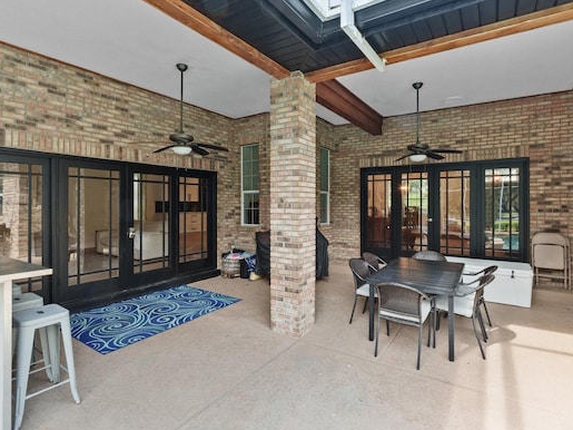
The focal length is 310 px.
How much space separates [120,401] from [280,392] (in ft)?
4.17

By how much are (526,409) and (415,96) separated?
481 cm

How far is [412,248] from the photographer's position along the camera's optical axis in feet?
22.6

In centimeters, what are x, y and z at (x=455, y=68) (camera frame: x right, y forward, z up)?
(241, 431, 208)

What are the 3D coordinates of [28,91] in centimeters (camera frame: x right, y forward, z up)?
(-326, 406, 156)

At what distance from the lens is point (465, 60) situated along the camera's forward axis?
4.06 m

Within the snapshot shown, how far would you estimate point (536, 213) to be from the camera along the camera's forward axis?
5.56 metres

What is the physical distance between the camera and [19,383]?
7.52 ft

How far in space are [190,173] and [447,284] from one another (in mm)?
4960

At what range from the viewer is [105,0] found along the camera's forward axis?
2.95 m

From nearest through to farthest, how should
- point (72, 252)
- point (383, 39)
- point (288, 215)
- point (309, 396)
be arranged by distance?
point (309, 396) < point (383, 39) < point (288, 215) < point (72, 252)

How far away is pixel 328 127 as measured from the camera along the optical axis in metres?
7.49

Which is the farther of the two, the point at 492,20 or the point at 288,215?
the point at 288,215

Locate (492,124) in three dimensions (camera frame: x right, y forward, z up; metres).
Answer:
(3.96, 5.82, 1.74)

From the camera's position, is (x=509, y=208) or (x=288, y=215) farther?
(x=509, y=208)

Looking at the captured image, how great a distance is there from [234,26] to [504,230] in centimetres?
593

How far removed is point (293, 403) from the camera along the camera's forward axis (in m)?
2.48

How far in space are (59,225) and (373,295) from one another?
4294 millimetres

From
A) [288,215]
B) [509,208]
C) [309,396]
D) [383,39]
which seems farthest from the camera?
[509,208]

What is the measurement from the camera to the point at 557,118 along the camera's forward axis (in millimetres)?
5299

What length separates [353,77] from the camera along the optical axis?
4.68 meters

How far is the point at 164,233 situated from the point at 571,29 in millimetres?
6490

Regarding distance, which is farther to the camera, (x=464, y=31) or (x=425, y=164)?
(x=425, y=164)
